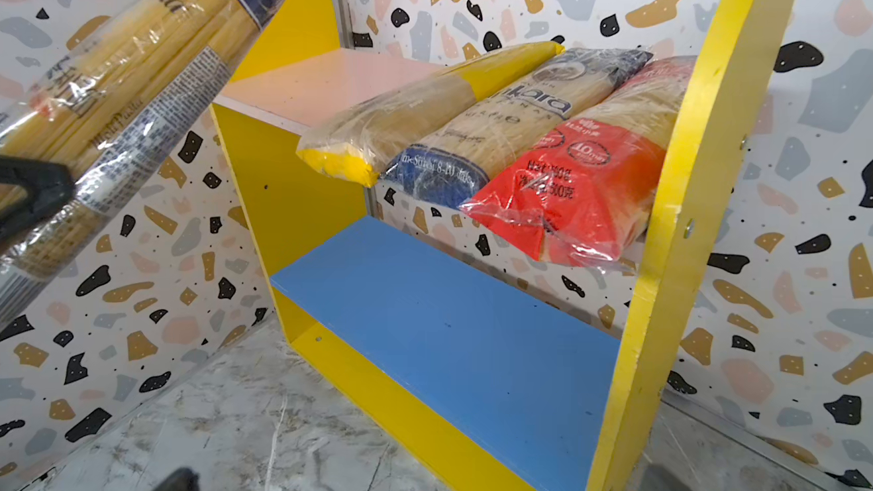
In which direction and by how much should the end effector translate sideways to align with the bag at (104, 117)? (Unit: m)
0.136 meters left, approximately.

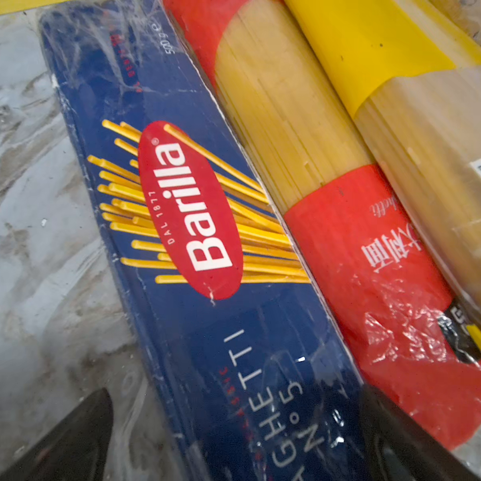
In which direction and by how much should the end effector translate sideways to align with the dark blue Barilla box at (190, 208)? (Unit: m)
0.019 meters left, approximately.

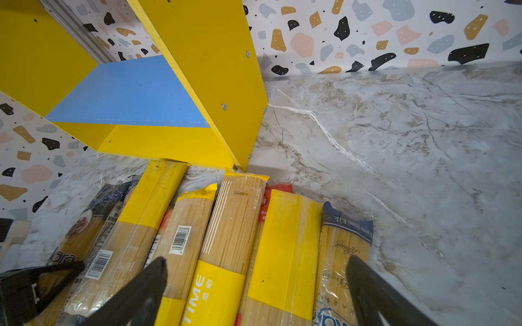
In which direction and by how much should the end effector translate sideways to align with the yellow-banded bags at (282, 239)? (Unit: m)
0.037 meters right, approximately.

